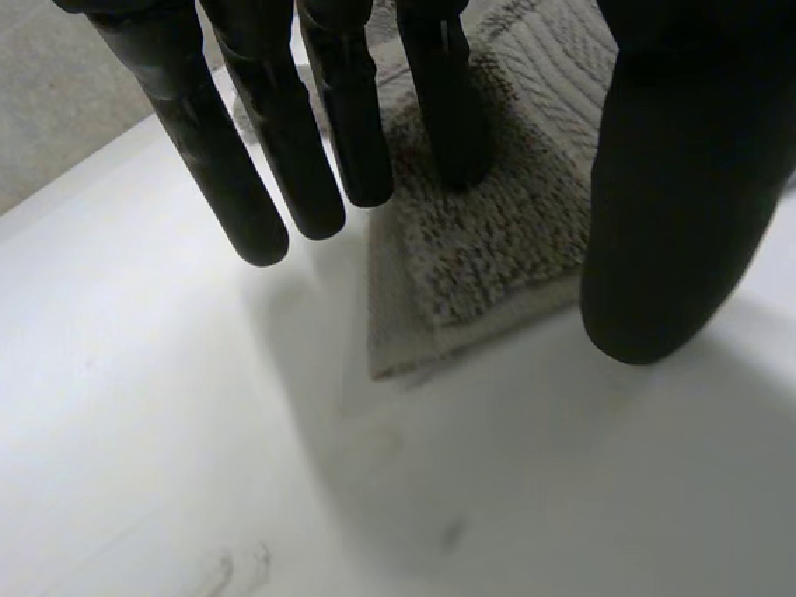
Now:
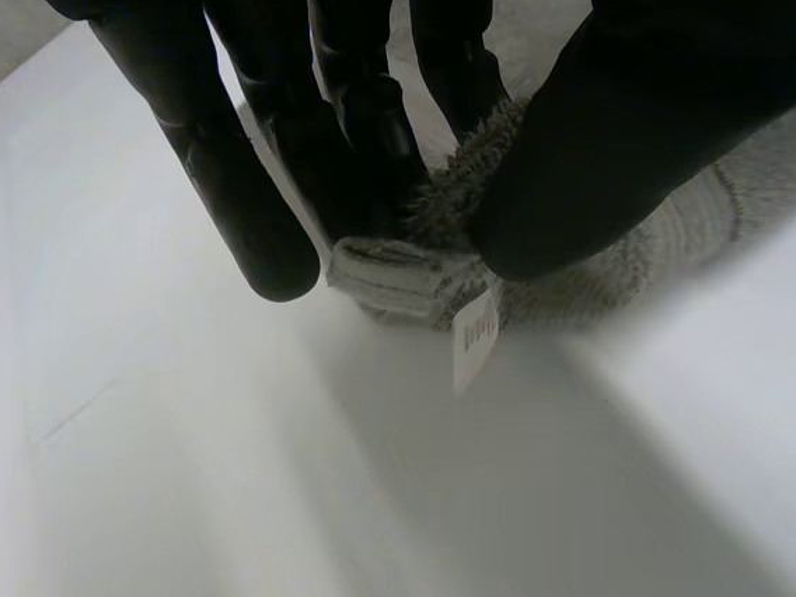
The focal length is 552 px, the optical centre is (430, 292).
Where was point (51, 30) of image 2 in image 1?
[66, 162]
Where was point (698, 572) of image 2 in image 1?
out of view
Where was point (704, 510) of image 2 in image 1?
out of view
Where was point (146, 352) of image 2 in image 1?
out of view
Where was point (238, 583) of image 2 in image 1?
out of view
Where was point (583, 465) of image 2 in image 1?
out of view
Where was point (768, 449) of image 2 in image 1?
out of view
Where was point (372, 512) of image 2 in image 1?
out of view
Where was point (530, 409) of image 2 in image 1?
out of view
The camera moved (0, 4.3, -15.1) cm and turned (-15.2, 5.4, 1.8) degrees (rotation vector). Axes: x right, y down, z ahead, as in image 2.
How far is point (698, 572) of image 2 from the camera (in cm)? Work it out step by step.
Same point in image 1: out of view, so can't triangulate
Depth ~ 15.4 cm
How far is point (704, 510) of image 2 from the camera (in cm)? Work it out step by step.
Same point in image 1: out of view, so can't triangulate
Depth ~ 16.0 cm
